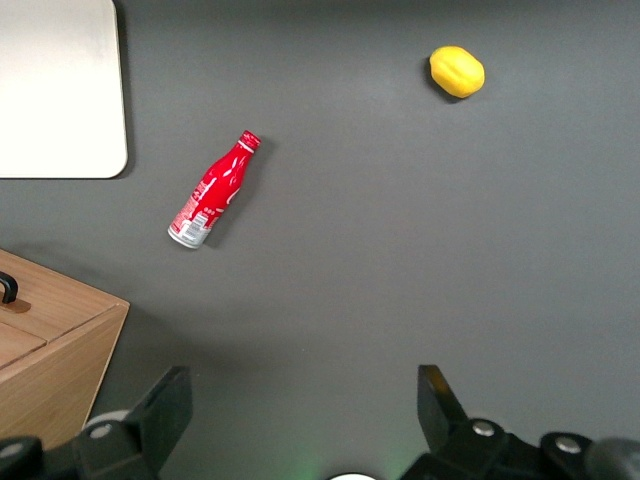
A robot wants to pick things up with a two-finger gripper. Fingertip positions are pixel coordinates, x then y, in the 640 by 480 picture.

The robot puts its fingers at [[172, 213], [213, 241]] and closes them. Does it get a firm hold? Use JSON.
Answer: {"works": false, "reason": "off_balance"}

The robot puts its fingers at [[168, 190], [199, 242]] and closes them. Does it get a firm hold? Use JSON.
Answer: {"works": false, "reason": "off_balance"}

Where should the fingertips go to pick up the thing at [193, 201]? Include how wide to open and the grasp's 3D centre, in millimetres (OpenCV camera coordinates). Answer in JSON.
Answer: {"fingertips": [[199, 173], [239, 202]], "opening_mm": 72, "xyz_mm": [-154, -77, 569]}

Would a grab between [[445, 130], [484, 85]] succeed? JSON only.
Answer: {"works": false, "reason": "slips"}

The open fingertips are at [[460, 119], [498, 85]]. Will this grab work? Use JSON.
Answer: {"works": false, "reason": "misses"}

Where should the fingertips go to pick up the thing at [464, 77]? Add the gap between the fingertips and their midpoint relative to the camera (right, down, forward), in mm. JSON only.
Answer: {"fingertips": [[432, 95], [473, 49]], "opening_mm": 84, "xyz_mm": [182, -239, 544]}

